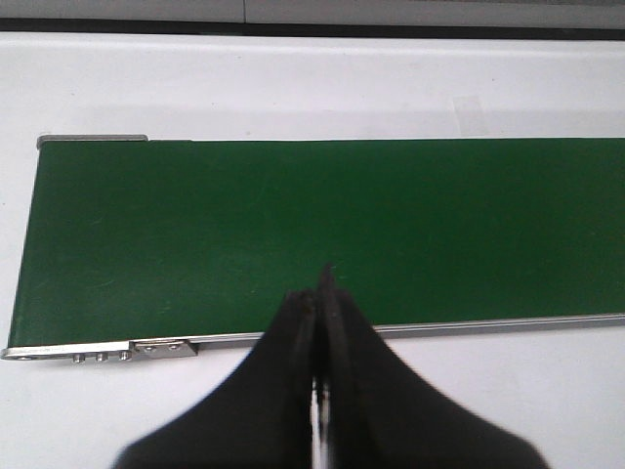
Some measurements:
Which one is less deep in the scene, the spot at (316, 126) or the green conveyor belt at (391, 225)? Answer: The green conveyor belt at (391, 225) is closer.
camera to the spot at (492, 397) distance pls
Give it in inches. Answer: Close to 15.2in.
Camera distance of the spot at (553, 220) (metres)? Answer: 0.378m.
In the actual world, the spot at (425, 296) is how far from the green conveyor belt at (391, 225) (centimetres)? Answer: approx 5.8cm
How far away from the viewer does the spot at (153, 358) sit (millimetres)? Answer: 370mm or so.
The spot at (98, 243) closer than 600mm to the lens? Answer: yes
